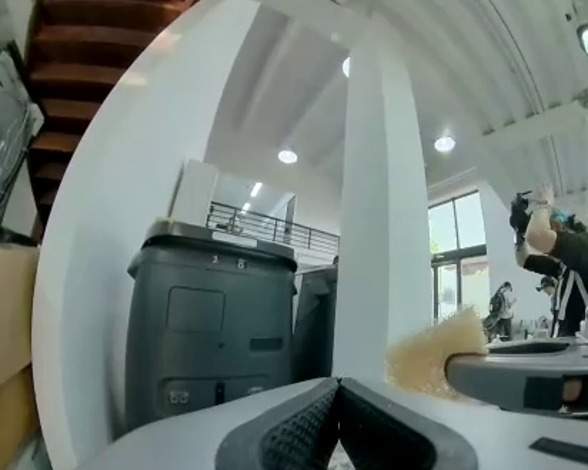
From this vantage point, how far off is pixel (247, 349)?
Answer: approximately 63.2 cm
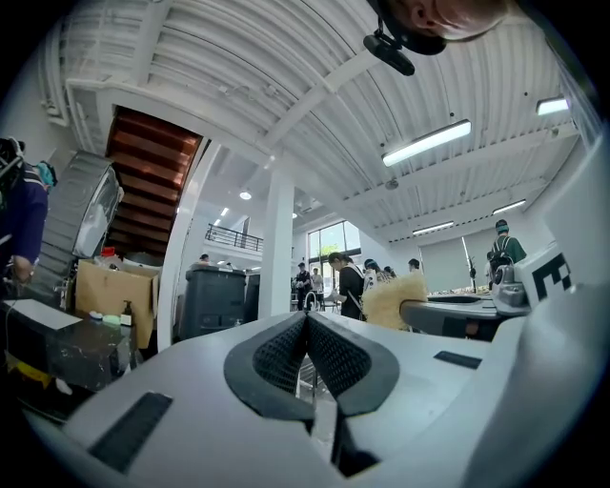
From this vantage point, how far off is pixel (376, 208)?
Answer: approximately 336.6 cm
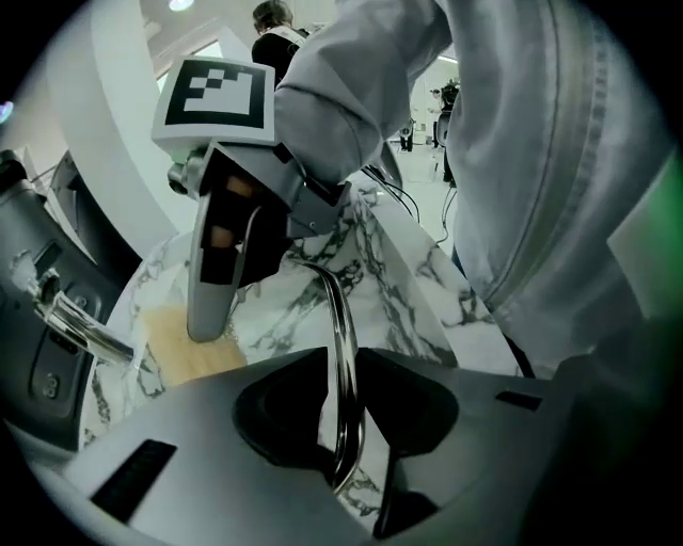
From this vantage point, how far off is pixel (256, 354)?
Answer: approximately 23.4 cm
